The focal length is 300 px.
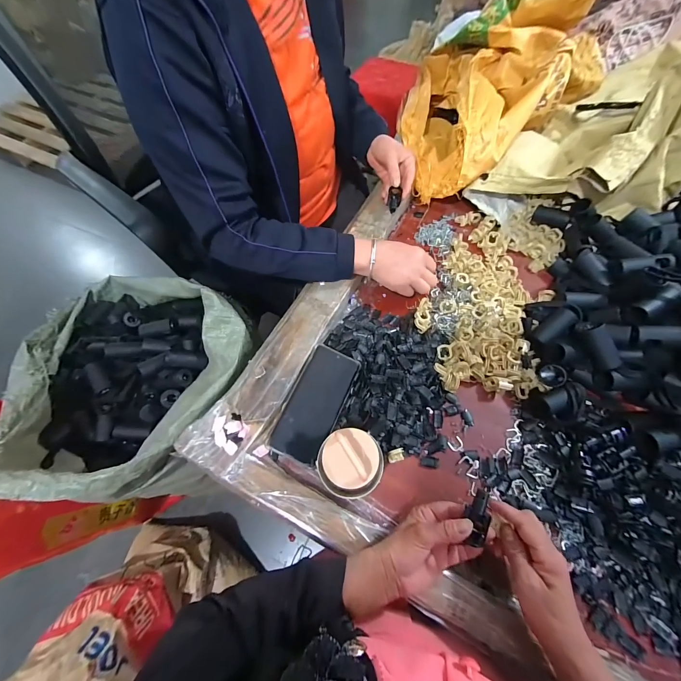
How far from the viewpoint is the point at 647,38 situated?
0.729 meters

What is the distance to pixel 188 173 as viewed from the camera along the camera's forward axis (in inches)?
15.65

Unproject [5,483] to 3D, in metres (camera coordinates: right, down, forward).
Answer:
(-0.407, 0.174, 0.372)

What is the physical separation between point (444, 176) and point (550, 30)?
378 millimetres

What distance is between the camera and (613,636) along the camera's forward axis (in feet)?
1.072

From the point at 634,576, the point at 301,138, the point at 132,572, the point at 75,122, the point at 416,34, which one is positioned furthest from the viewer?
the point at 416,34

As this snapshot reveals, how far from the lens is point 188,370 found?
0.522 m

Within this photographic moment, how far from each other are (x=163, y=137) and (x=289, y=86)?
0.197m

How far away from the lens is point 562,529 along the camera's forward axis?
0.370m

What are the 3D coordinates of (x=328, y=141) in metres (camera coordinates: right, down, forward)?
(-0.021, -0.373, 0.562)

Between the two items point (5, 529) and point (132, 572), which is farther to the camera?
point (132, 572)

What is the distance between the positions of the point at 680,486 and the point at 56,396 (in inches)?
37.76

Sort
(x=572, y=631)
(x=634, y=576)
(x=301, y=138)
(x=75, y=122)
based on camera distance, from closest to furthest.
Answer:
(x=572, y=631), (x=634, y=576), (x=301, y=138), (x=75, y=122)

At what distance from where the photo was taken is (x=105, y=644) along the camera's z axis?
21.68 inches

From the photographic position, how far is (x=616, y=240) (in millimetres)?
487

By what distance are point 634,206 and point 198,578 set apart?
3.965ft

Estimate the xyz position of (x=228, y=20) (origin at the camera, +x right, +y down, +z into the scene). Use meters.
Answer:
(-0.126, -0.360, 0.338)

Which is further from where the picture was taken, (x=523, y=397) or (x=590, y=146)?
(x=590, y=146)

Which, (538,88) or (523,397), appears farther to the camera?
(538,88)

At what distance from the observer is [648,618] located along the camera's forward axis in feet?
1.090

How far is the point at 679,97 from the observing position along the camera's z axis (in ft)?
1.469

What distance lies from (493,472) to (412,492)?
113 millimetres

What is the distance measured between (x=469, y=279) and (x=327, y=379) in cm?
30.8
